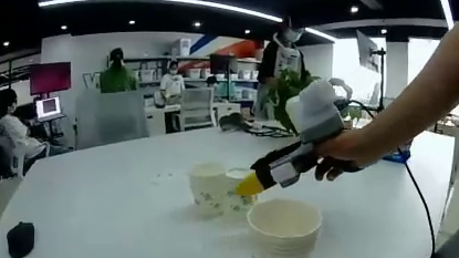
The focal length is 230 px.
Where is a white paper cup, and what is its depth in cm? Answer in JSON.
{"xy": [207, 177], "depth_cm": 37.8}
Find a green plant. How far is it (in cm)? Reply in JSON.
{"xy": [289, 85], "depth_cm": 82.9}
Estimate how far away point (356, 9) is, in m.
3.987
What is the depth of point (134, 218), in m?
0.385
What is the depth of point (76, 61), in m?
3.430
